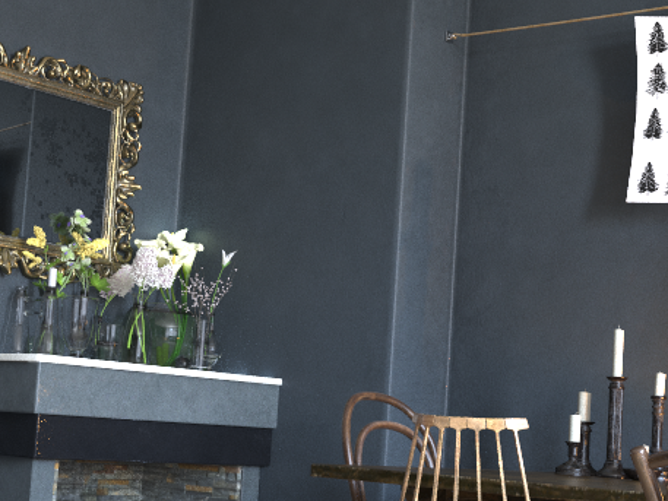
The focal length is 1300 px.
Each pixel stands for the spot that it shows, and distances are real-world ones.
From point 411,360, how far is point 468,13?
48.3 inches

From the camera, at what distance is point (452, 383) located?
4.32m

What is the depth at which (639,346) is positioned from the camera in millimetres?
3871

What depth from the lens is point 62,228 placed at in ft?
14.8

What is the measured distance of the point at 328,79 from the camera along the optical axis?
4501 mm

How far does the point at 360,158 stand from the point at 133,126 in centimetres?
92

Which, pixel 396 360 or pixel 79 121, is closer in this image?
pixel 396 360

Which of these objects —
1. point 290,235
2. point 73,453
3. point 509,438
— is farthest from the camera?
point 290,235

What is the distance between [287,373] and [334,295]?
33 centimetres

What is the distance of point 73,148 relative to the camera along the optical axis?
4580 millimetres

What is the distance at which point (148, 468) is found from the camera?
15.4ft

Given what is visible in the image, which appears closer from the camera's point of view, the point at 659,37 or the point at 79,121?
the point at 659,37

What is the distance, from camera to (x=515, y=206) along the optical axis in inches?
168

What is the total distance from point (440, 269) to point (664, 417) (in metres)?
0.93

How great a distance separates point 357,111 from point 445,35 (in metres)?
0.39

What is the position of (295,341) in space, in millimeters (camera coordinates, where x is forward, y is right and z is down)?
(4425, -130, 311)

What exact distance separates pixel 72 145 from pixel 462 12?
1.43m

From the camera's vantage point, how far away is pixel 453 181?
441cm

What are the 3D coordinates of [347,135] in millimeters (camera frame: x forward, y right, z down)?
(4405, 45, -388)

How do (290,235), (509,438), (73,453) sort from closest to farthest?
1. (73,453)
2. (509,438)
3. (290,235)

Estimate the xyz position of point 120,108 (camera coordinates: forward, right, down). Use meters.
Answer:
(4.73, -0.77, -0.51)

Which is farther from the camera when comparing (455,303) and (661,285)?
(455,303)

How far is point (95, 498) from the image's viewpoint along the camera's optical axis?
4.54 meters
